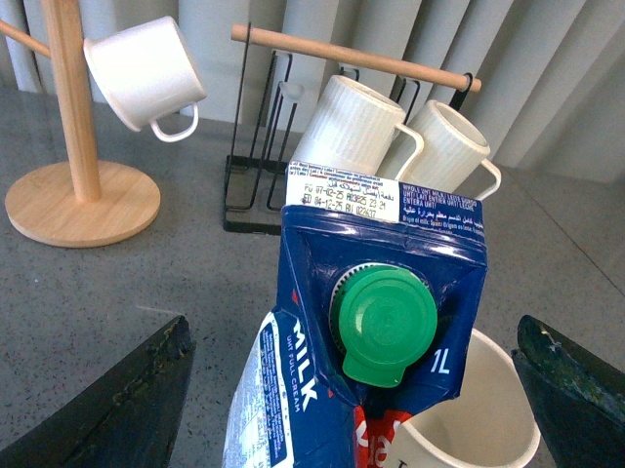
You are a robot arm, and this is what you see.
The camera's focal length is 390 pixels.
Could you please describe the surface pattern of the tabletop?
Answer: The dark grey tabletop has a fine speckled pattern.
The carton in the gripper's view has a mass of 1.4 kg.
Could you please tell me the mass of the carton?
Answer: 1.4 kg
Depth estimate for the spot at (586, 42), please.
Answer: I'd say 589 mm.
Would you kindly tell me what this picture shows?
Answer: A carton with a screw cap is in front of the gripper on a dark grey table, with white mugs, a wooden stand and a black wire rack around it.
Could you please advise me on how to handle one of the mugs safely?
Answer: Hold it firmly by the handle or body and set it down gently, as it could chip or break if dropped.
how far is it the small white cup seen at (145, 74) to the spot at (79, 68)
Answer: ~52 mm
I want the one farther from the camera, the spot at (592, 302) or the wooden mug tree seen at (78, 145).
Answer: I'd go with the spot at (592, 302).
